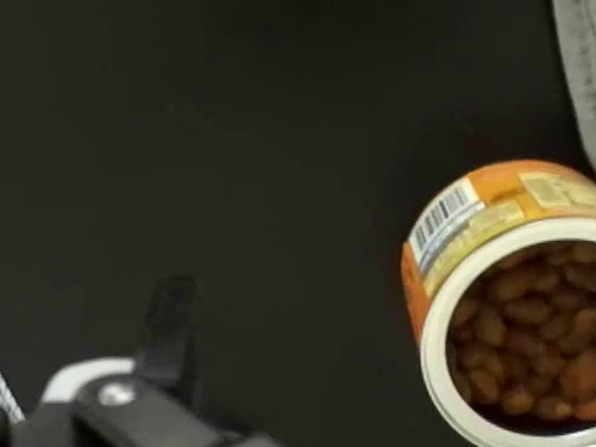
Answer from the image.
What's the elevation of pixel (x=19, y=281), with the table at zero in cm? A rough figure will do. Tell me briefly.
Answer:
It's 0 centimetres up.
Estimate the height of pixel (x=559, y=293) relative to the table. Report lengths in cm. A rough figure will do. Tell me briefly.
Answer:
Its height is 4 centimetres.
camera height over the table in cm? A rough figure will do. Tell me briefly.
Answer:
It's 30 centimetres up.
